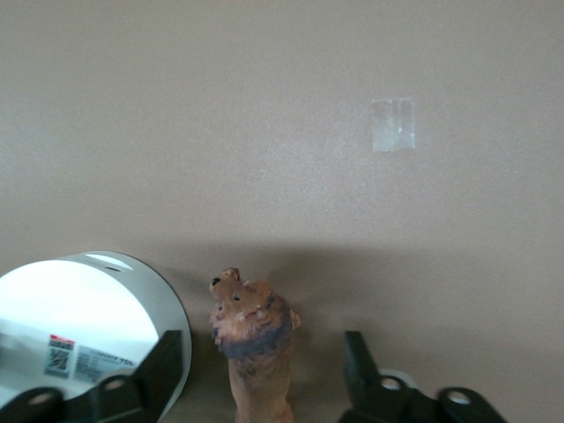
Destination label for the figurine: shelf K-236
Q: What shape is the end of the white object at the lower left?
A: Round
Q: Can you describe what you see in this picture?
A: A brown animal figurine with a dark mane lies on a plain beige surface between two black gripper fingers, with a white rounded object bearing a label at the lower left and a small piece of clear tape at the upper right.
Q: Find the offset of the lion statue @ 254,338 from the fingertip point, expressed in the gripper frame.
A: Left by 0.00m, up by 0.02m, back by 0.03m.
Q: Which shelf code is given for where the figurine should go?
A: K-236
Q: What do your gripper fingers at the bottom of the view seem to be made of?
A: Black plastic or metal
